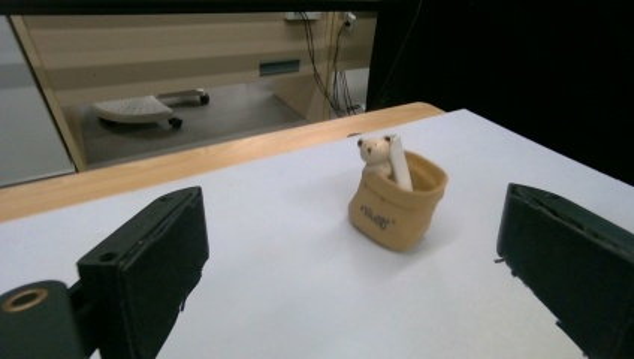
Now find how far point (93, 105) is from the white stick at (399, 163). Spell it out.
One hundred eighty-five centimetres.
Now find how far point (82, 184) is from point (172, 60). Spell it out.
One hundred four centimetres.
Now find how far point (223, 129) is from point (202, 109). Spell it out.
Twenty-eight centimetres.
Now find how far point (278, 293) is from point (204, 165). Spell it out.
Twenty-four centimetres.
